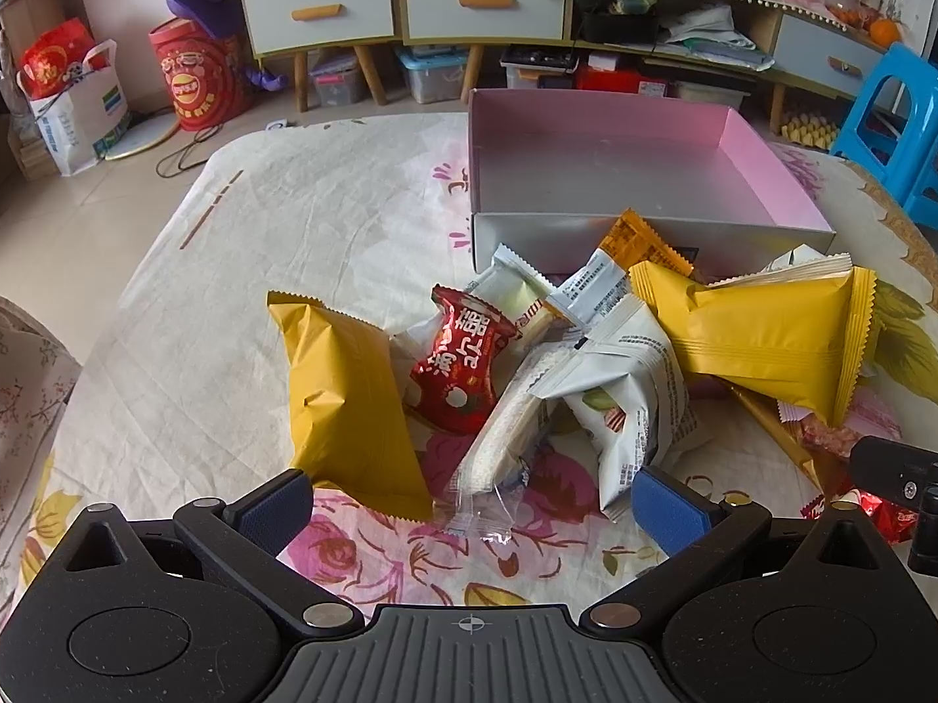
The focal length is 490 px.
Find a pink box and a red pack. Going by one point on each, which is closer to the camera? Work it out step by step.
Pink box: at (558, 161), depth: about 38.1 cm
Red pack: at (457, 398), depth: about 23.3 cm
Depths: 23.3 < 38.1
Closer: red pack
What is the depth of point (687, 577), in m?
0.068
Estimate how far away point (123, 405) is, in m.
0.251
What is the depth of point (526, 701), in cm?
4.5
